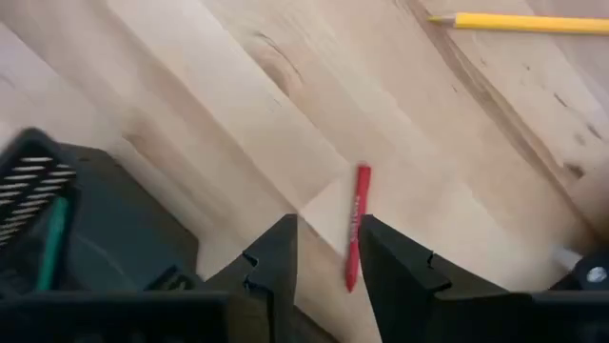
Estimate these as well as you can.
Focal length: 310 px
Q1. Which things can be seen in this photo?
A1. A wooden surface, a thin red stick-like object, a yellow pencil-like object, a dark object at the left with something green by it, and black gripper fingers are in view.

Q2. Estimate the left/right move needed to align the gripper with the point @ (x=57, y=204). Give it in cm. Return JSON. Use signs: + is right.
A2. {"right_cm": -16.5}

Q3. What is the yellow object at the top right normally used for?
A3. It looks like a pencil, which is normally used for writing or drawing.

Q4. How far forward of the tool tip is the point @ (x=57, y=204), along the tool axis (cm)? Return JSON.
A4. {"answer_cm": 7.8}

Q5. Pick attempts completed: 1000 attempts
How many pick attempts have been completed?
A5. 1000 attempts

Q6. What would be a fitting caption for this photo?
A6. A robot's gripper hovers over a slim object on a wooden surface.

